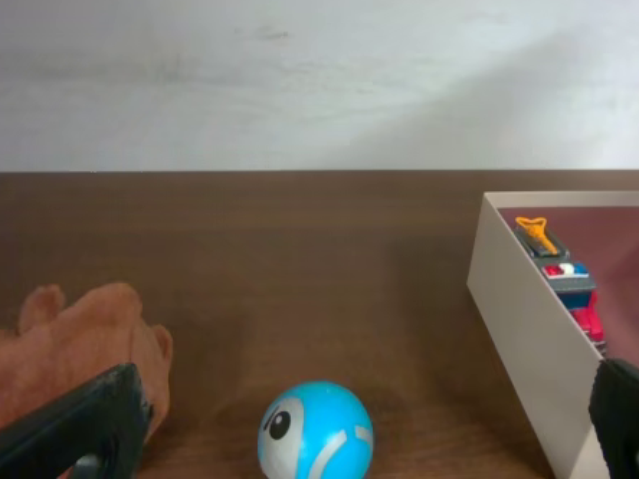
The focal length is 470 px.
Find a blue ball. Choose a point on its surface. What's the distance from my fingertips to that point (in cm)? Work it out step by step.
Where the fingertips would meet: at (369, 386), depth ≈ 9.5 cm
Blue ball: at (317, 426), depth ≈ 21.9 cm
Forward = object depth - fingertip depth = 21.9 - 9.5 = 12.4 cm
Right of the fingertips ≈ -2.6 cm
Down from the fingertips ≈ 6.3 cm
Distance = √(forward² + right² + down²) = √(12.4² + (-2.6)² + 6.3²) = 14.1 cm
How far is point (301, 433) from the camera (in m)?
0.22
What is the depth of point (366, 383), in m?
0.32
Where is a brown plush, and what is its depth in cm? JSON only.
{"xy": [9, 370], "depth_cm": 22.2}
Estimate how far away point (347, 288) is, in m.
0.40
